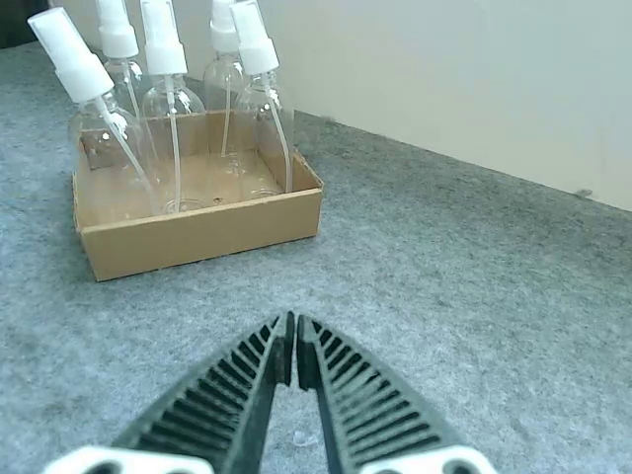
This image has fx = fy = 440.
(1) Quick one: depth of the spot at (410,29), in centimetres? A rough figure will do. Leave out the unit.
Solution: 41
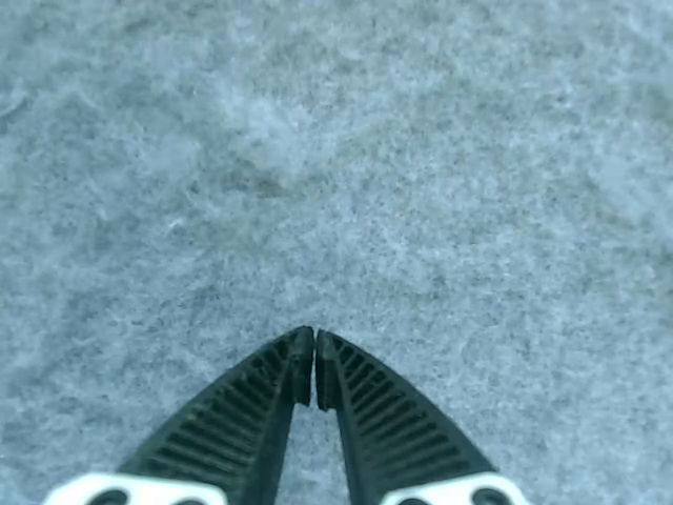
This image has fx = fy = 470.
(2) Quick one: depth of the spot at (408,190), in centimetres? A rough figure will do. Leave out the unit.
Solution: 14
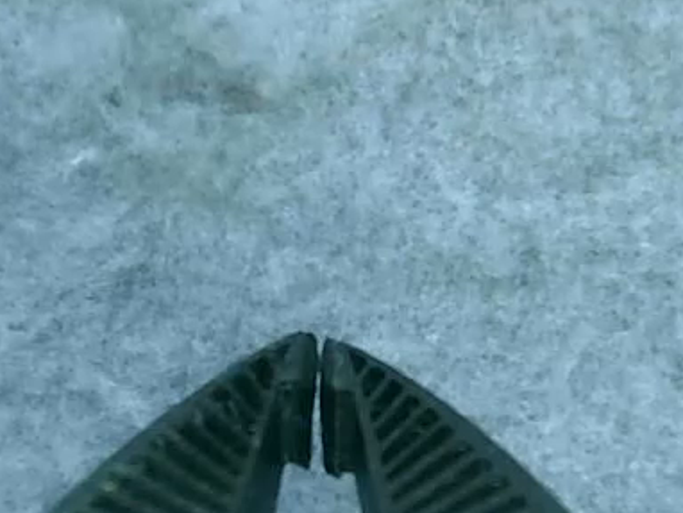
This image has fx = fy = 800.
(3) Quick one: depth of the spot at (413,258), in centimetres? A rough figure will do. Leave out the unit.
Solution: 14
